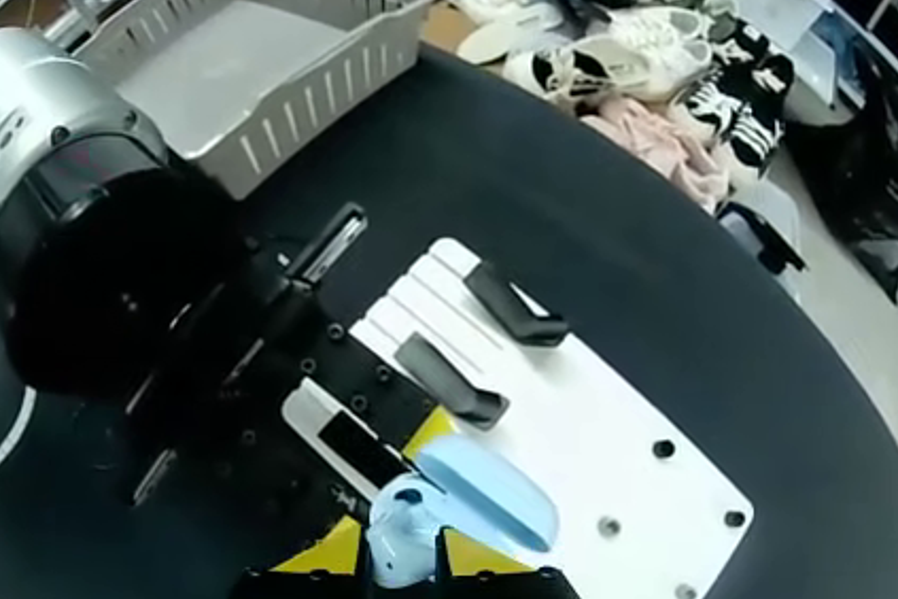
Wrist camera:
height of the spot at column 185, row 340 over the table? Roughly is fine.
Relative to the table, the height of the spot at column 185, row 340 is 146 mm.
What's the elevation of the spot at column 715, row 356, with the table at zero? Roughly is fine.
Measured up from the table, the spot at column 715, row 356 is at 0 mm.
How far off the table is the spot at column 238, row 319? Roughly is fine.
The spot at column 238, row 319 is 144 mm above the table.
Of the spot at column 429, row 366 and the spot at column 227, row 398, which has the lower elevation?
The one that's lower is the spot at column 429, row 366.
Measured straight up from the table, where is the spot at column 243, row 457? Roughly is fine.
Measured up from the table, the spot at column 243, row 457 is at 133 mm.
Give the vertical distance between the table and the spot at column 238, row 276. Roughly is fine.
The spot at column 238, row 276 is 147 mm above the table.
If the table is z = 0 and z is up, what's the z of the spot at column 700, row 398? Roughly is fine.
Relative to the table, the height of the spot at column 700, row 398 is 0 mm.
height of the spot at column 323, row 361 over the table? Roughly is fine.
Relative to the table, the height of the spot at column 323, row 361 is 136 mm.
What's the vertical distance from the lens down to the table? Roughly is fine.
The lens's height over the table is 271 mm.
